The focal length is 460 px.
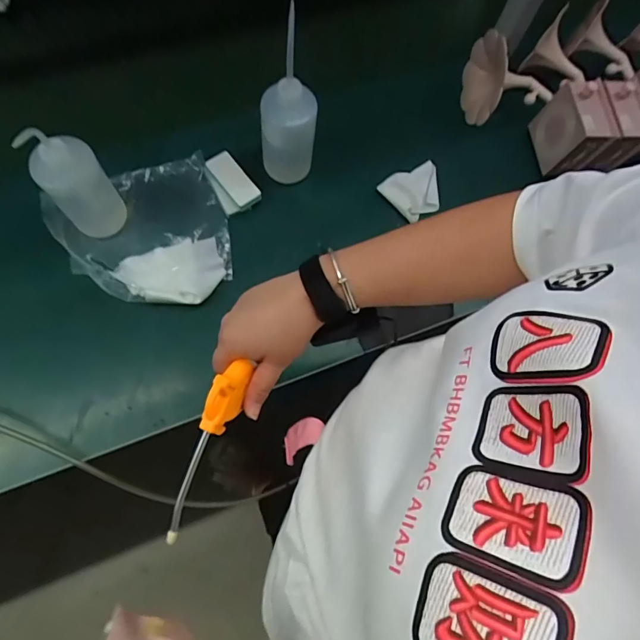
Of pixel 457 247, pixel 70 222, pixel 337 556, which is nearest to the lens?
pixel 337 556

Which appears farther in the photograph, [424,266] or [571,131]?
[571,131]

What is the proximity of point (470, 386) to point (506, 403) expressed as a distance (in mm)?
23

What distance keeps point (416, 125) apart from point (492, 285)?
0.550 metres

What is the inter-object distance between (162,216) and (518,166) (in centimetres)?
73.6

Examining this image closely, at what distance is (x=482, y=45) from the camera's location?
734 mm

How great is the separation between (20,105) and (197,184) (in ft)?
1.503

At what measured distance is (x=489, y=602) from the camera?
17.5cm

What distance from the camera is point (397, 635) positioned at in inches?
7.88

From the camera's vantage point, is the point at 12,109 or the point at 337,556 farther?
the point at 12,109

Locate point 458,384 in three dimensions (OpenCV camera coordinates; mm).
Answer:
(76, 35, 251)

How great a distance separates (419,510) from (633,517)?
0.283 feet

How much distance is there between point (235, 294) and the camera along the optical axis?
26.97 inches

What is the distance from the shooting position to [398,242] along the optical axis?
15.71 inches

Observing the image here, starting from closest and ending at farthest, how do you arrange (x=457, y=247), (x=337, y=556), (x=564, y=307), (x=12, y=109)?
(x=564, y=307) < (x=337, y=556) < (x=457, y=247) < (x=12, y=109)

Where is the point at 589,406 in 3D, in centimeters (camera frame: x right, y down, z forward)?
(11.1, 3.6, 18.9)

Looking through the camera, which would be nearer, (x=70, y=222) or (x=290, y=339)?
(x=290, y=339)

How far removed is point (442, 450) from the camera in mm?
232

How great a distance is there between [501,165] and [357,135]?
1.020ft

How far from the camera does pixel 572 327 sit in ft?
0.715

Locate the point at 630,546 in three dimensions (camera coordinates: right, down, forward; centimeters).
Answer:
(10.5, 7.7, 15.5)

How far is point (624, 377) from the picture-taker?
19.0cm

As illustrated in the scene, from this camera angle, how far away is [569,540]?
17.8 cm
